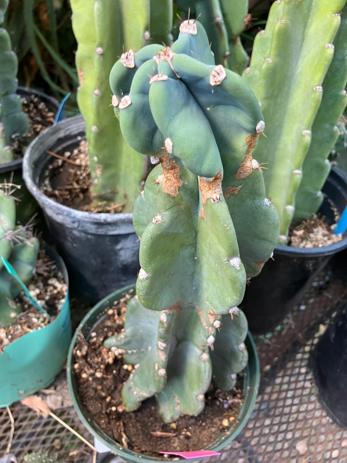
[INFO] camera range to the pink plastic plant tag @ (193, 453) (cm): 35.5
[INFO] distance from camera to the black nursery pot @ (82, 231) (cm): 47.0
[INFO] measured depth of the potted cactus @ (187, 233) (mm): 302
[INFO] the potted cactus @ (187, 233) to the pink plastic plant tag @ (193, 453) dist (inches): 6.9
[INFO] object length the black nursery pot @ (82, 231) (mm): 184
